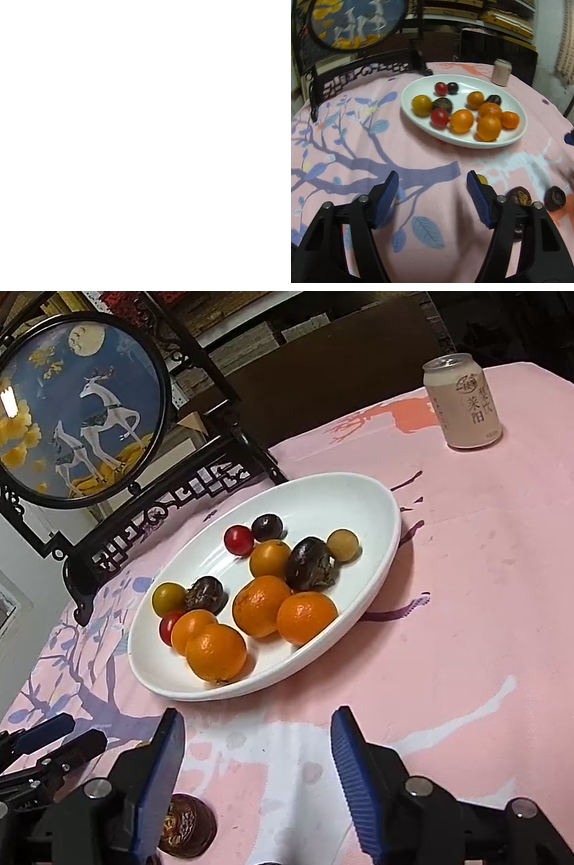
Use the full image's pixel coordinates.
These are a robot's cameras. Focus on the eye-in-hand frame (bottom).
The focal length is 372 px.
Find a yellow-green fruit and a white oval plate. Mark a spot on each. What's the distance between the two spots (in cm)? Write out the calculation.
Yellow-green fruit: at (167, 598), depth ≈ 33.5 cm
White oval plate: at (362, 500), depth ≈ 29.7 cm
Gap across the image ≈ 19.1 cm
Depth gap = 33.5 - 29.7 = 3.8 cm
Distance = sqrt(gap across the image^2 + depth gap^2) = sqrt(19.1^2 + 3.8^2) = 19.5 cm
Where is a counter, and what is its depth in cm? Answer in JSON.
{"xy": [567, 590], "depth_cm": 15.4}
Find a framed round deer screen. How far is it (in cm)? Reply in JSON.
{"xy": [75, 412], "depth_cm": 42.2}
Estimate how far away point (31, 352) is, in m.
0.348
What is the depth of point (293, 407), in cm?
103.0
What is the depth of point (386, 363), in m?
0.828
